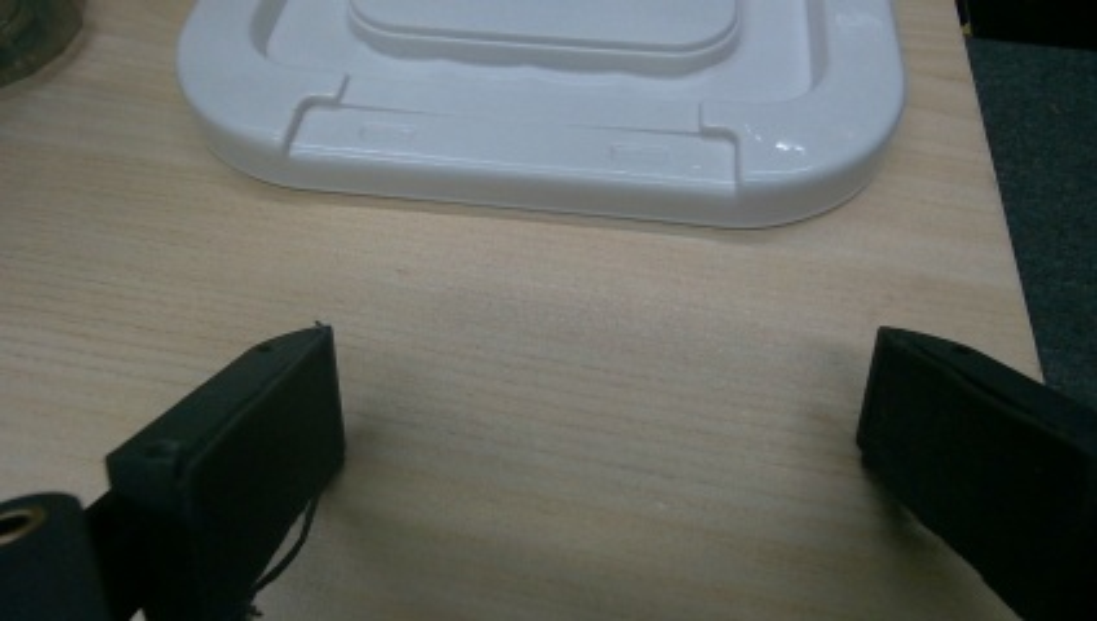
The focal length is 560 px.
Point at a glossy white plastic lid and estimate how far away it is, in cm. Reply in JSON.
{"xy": [686, 109], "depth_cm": 12.3}
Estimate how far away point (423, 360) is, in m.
0.107
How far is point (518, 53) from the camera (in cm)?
13.3
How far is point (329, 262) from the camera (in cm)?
11.8
